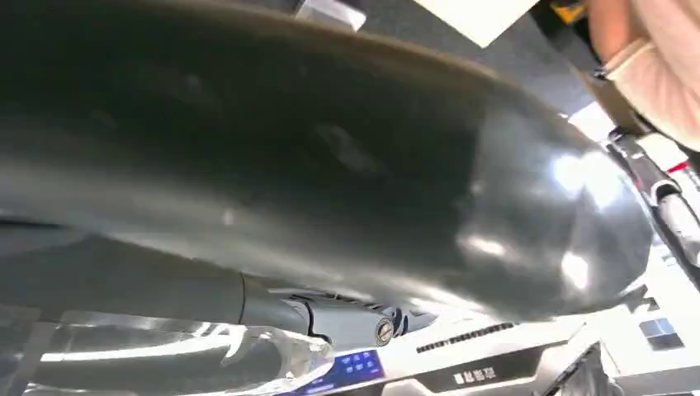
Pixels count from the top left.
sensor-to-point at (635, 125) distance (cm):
158
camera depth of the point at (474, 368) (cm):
494
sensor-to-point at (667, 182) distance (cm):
140
